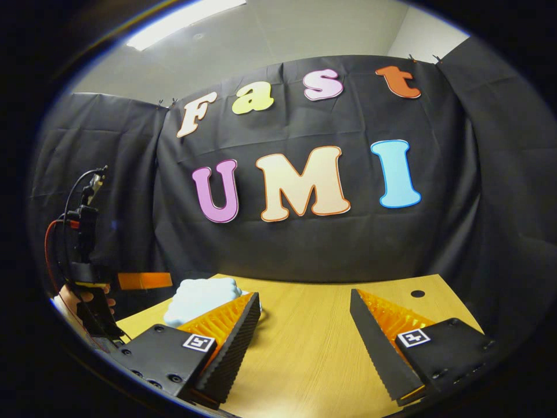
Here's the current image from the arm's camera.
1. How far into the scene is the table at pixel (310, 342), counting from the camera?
14.7 inches
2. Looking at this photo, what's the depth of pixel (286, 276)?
30.3 inches
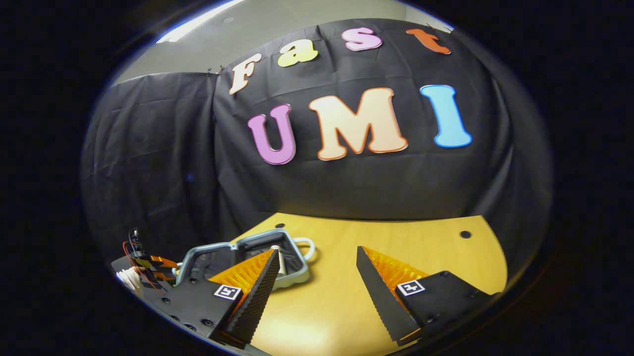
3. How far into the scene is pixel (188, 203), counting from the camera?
30.6 inches
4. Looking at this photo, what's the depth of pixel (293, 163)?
27.4 inches
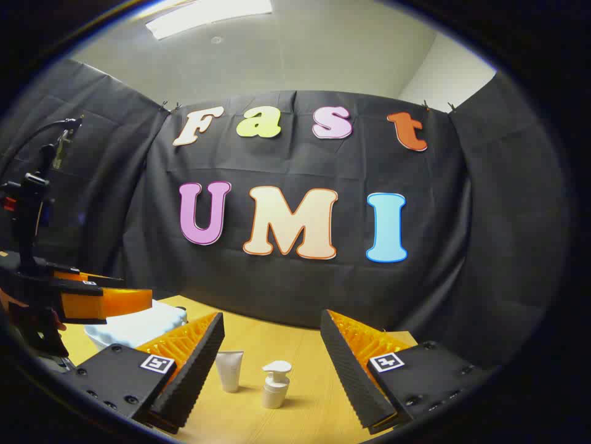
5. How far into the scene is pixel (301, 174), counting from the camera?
32.7 inches
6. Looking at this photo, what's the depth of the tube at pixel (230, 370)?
10.0 inches
